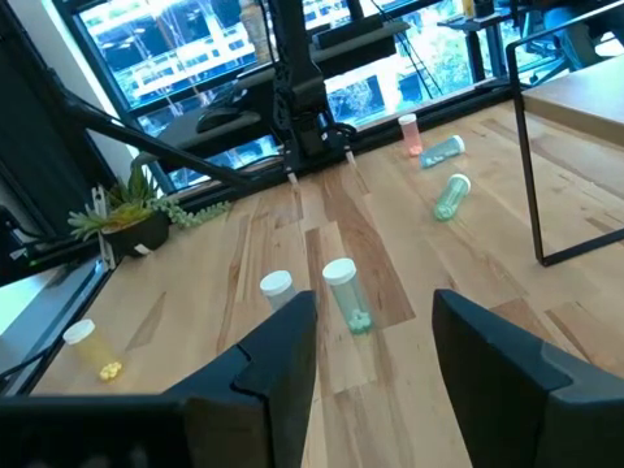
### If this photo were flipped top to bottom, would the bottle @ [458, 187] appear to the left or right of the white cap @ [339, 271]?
right

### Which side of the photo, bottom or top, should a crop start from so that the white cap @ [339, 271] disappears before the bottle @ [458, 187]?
bottom

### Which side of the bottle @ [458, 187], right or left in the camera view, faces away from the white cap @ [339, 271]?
right

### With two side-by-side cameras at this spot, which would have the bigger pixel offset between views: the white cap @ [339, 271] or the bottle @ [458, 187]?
the white cap

